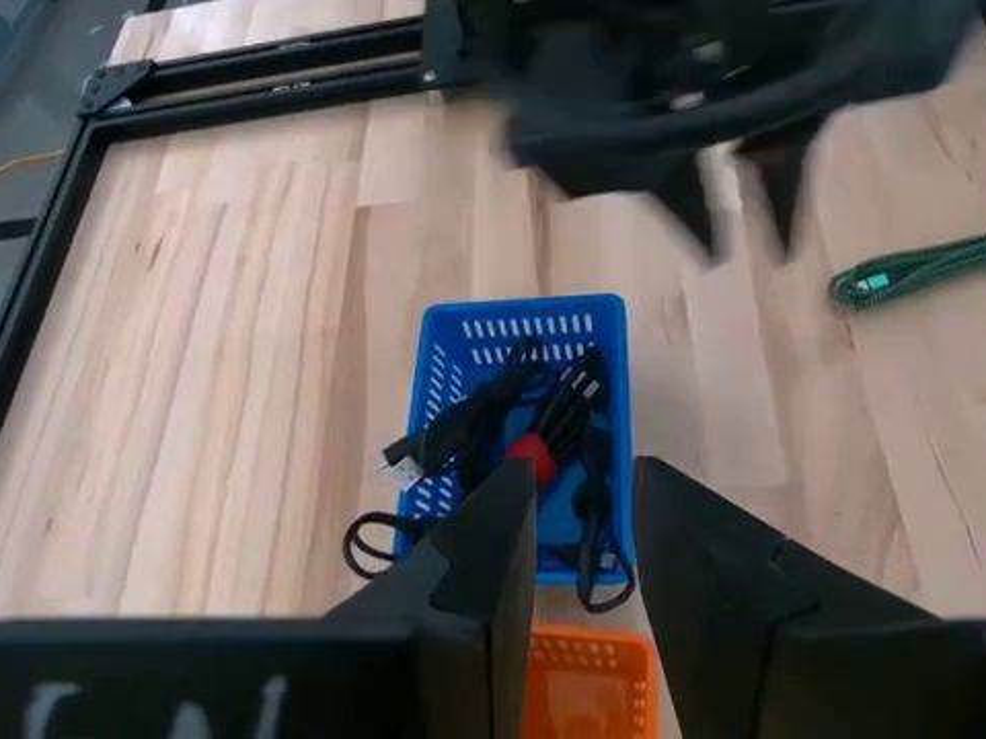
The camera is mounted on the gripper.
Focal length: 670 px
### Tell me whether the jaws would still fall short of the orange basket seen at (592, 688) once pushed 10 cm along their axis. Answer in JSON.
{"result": true}

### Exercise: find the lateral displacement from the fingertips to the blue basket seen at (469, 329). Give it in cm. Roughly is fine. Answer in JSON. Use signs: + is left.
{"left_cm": 4}

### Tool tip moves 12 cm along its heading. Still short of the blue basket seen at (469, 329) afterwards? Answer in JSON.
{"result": true}

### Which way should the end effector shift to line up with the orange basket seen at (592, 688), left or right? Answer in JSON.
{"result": "right"}

